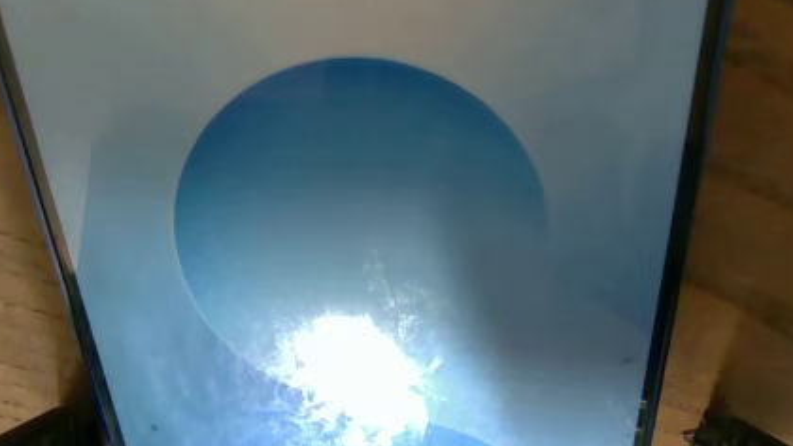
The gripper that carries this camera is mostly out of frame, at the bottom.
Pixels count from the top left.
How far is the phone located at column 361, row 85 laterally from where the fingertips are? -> Close to 0.3 cm to the left.
